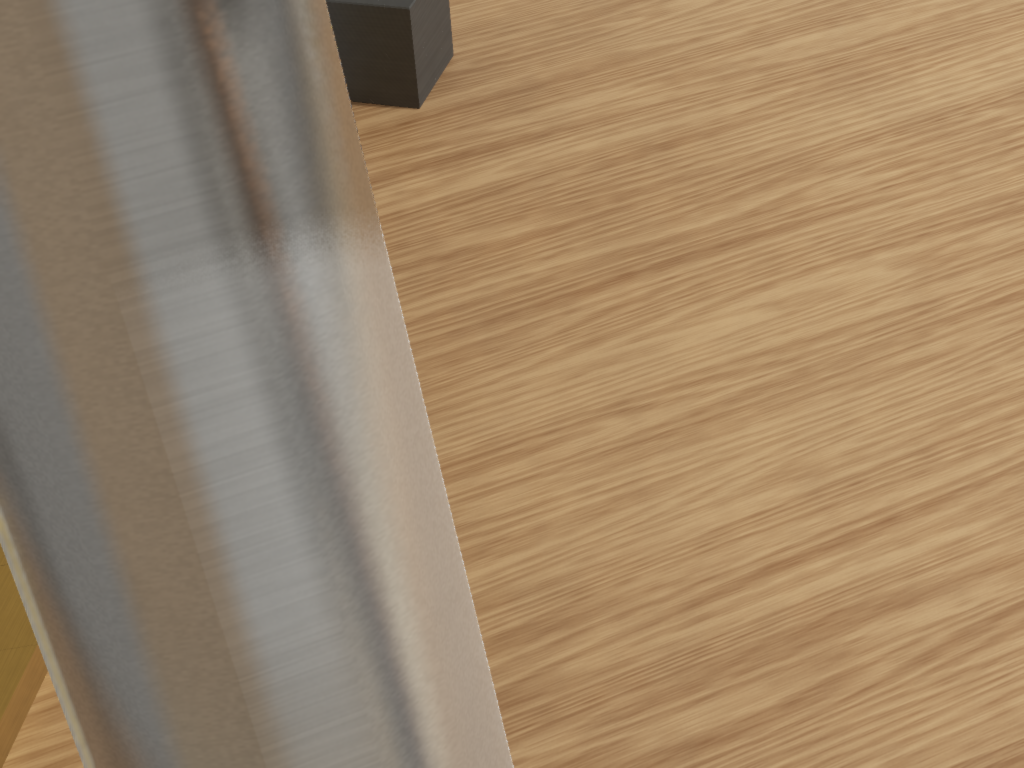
1. Depth ordering question: pixel (844, 741) in front of pixel (372, 601) relative to the camera? Write 1 for yes and 0 for no.
0
2. Depth ordering question: pixel (339, 3) in front of pixel (575, 442) relative to the camera? Write 1 for yes and 0 for no.
0
3. Depth ordering question: pixel (930, 763) in front of pixel (315, 447) relative to the camera? Write 1 for yes and 0 for no.
0
4. how far between pixel (372, 601) and pixel (339, 3)
In centimetres, please.
~60.4cm.
5. How distant is pixel (575, 442) from pixel (315, 447)? In centimetres, please.
~40.0cm.
6. Pixel (396, 237): more than 150cm from the lens or not? Write 1 for yes and 0 for no.
0
